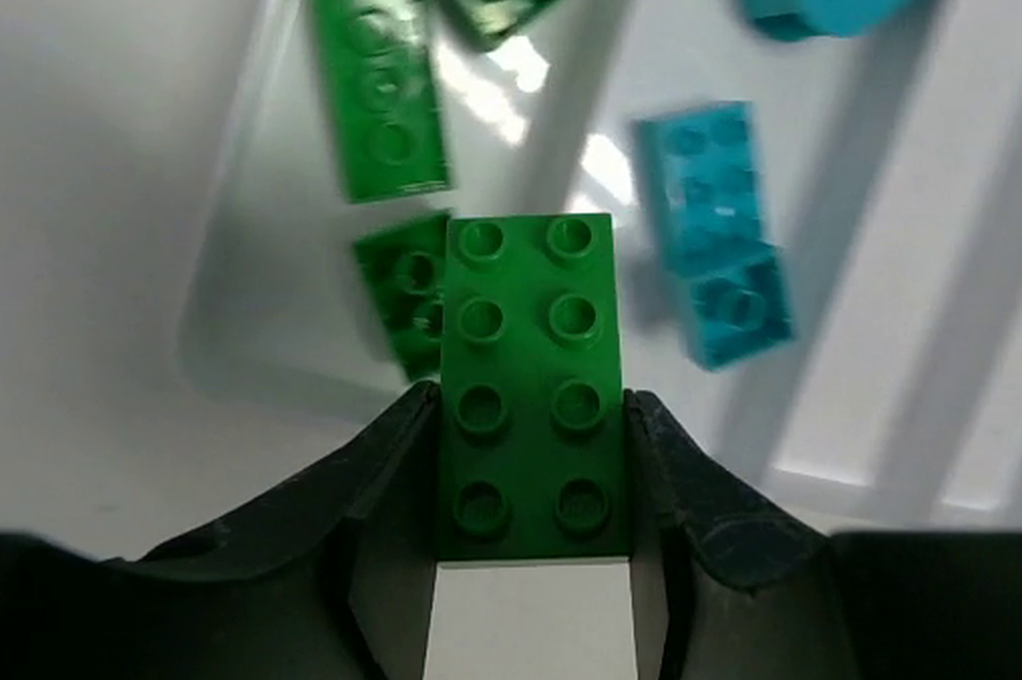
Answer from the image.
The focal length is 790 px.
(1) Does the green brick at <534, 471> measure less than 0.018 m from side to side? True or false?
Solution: False
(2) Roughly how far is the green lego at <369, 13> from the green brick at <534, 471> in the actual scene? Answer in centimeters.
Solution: 15.1
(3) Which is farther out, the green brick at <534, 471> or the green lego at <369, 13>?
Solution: green lego
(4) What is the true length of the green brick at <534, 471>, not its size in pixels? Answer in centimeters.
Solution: 6.2
